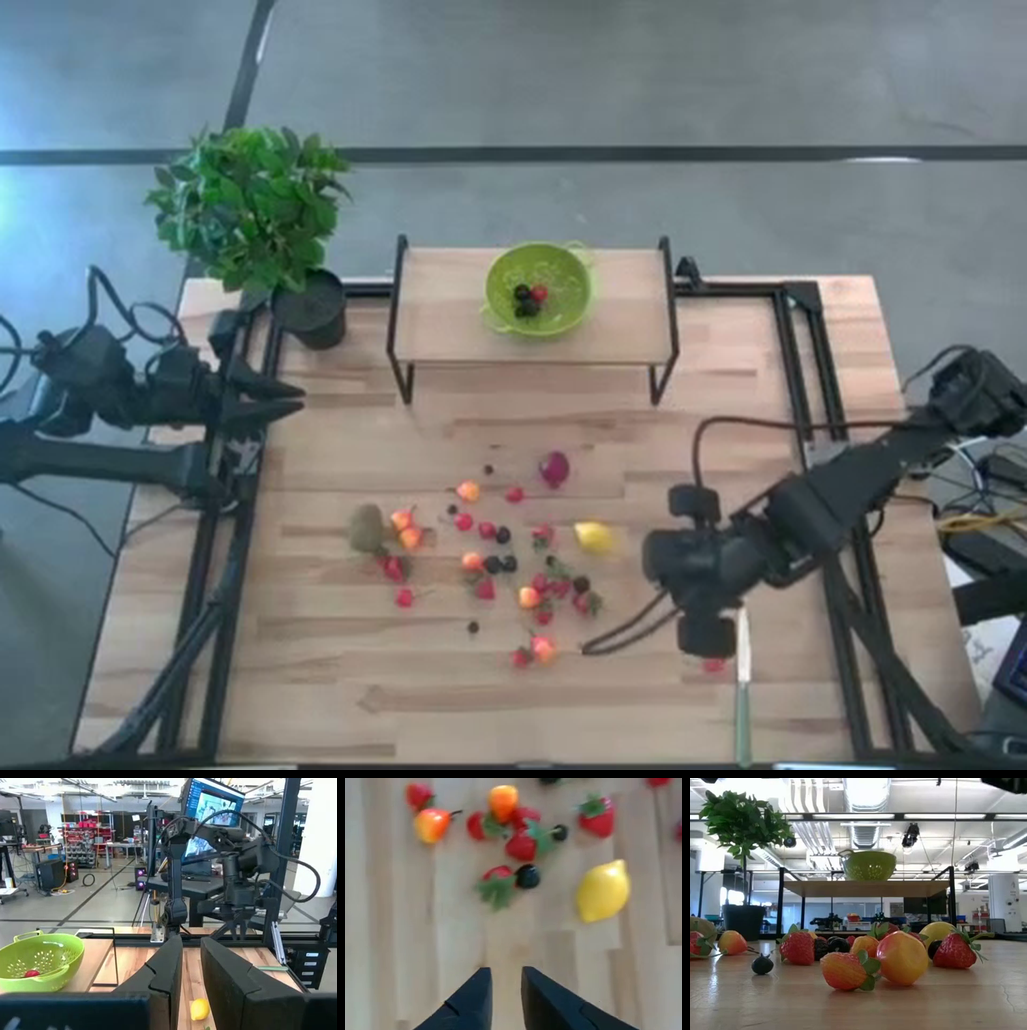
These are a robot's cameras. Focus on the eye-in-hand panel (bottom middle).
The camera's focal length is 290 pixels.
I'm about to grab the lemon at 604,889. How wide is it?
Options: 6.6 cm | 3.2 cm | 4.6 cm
4.6 cm
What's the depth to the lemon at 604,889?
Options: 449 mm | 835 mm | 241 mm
241 mm
